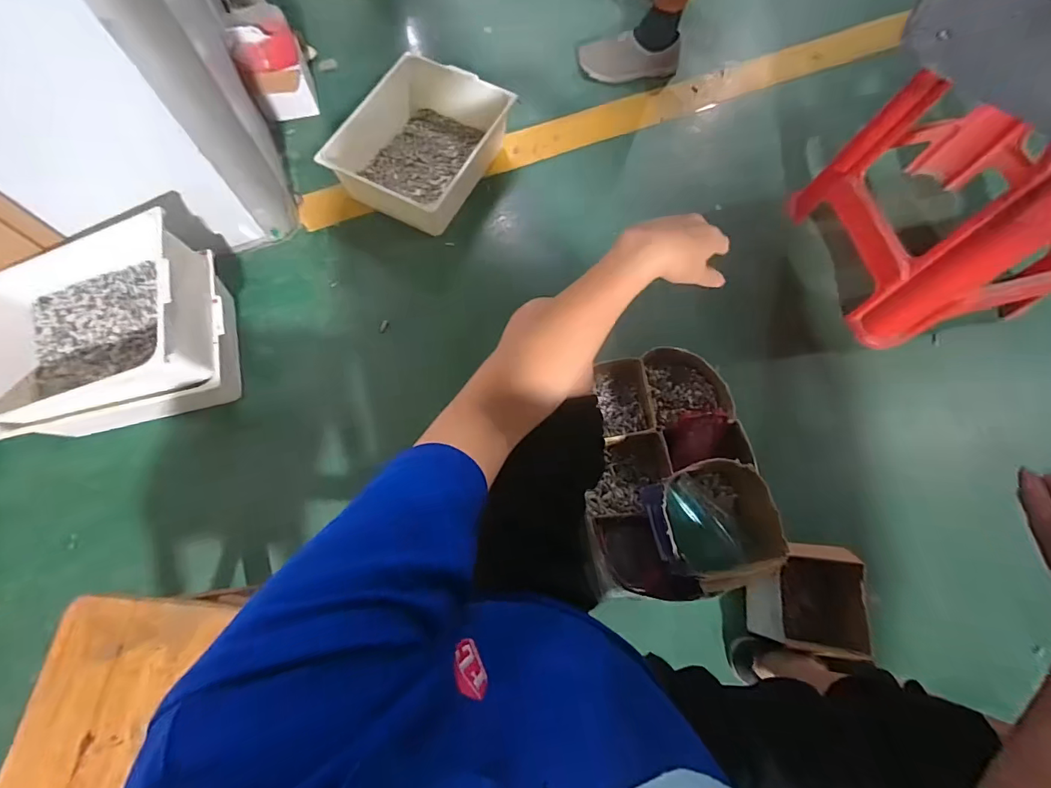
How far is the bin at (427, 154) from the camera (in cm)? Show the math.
Opposite edges: (466, 70), (369, 207)
Physical span ≈ 37.5 cm
Apparent span = √((466 - 369)² + (207 - 70)²) = 168 px
Focal length ≈ 460 px
Depth = focal length × physical span / apparent span = 460 × 37.5 / 168 = 102.7 cm
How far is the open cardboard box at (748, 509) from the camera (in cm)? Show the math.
Opposite edges: (711, 459), (747, 584)
Physical span ≈ 18.2 cm
Apparent span = √((747 - 711)² + (584 - 459)²) = 130 px
Depth = focal length × physical span / apparent span = 460 × 18.2 / 130 = 64.4 cm
